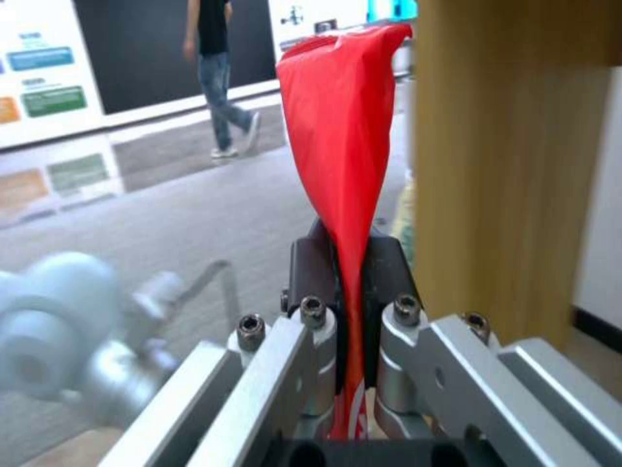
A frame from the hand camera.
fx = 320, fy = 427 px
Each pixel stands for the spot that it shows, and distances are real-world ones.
1. Pixel (x=503, y=215) to pixel (x=454, y=189), how far? No need to be exact. Spell it out.
eleven centimetres
2. What's the distance from my viewpoint to pixel (x=454, y=189)? No need to be exact. Spell it out.
forty centimetres
3. How far from the camera would you say pixel (x=518, y=106) is? No need to be exact. Spell it out.
forty-two centimetres
4. depth from camera for pixel (x=538, y=135)
No need to be exact. Spell it out.
forty-five centimetres
5. How far is pixel (x=503, y=215) from me, looking through this camera? No need to be exact. Spell it out.
forty-six centimetres
6. Find out if pixel (x=516, y=176) is farther than 70 centimetres from the camera
(Y/N)
N
7. the depth at pixel (x=480, y=100)? No need to be exact. Spell it out.
thirty-nine centimetres
8. What is the depth value of pixel (x=464, y=30)? No need to be exact. Spell it out.
thirty-five centimetres
